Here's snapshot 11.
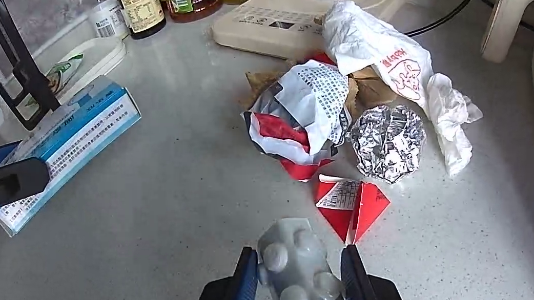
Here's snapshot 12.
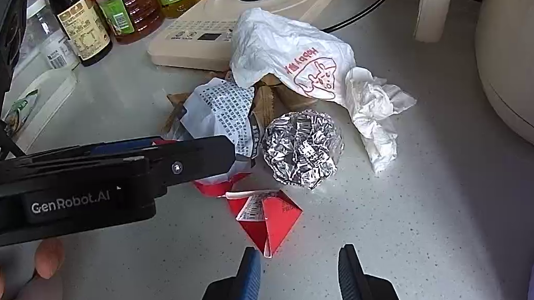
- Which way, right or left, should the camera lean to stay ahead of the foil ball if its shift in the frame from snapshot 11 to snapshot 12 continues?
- left
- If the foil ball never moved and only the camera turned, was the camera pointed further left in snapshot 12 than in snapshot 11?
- no
